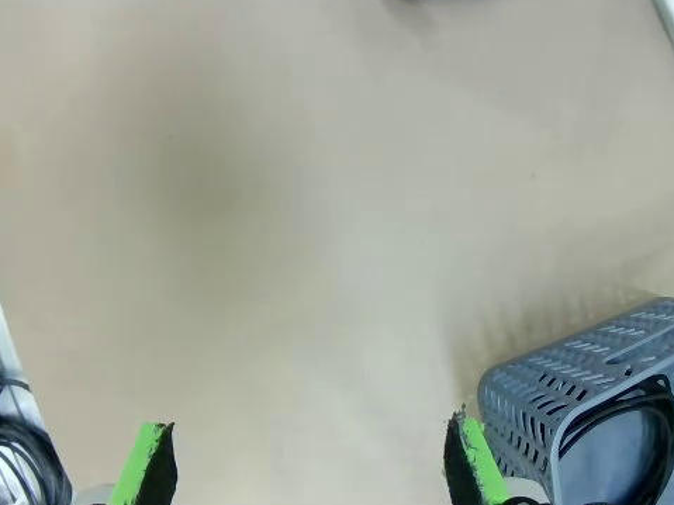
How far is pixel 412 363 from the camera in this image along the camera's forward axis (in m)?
0.34

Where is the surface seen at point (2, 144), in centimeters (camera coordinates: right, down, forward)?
(-23.7, -8.2, 30.3)

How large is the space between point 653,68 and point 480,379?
12.18 inches

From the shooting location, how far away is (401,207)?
338mm

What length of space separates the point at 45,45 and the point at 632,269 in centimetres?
47.9

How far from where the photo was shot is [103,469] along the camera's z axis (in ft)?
1.03

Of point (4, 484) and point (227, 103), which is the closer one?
point (227, 103)

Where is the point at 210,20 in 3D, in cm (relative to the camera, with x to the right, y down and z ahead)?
(-8.6, -16.2, 32.1)

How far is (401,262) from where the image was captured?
33.8cm

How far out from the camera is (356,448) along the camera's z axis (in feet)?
1.10

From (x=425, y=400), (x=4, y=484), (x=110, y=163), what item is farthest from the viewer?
(x=4, y=484)

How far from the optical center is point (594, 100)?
14.07 inches

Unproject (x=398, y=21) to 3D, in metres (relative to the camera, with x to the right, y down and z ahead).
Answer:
(0.045, -0.165, 0.337)

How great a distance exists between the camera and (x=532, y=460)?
25.0 centimetres

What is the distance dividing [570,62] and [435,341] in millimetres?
242

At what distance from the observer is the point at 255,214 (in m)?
0.33

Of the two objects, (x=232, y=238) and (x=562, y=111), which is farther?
(x=562, y=111)

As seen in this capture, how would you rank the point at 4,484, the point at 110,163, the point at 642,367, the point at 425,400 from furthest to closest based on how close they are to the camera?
the point at 4,484, the point at 425,400, the point at 110,163, the point at 642,367

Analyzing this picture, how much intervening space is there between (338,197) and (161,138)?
0.408 feet

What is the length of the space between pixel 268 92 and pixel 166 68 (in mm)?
72

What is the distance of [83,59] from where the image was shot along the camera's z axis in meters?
0.31

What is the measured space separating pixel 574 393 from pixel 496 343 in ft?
0.34

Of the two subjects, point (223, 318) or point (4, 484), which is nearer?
point (223, 318)
